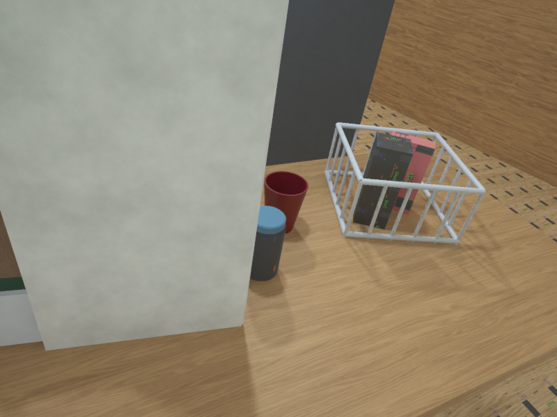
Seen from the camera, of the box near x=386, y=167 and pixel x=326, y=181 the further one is pixel x=326, y=181.
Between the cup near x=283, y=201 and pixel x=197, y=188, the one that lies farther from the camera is the cup near x=283, y=201.
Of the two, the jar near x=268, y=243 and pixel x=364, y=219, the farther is pixel x=364, y=219.
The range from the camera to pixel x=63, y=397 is 51.4 cm.
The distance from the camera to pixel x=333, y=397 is 56.4 cm.
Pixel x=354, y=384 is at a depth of 58.5 cm.
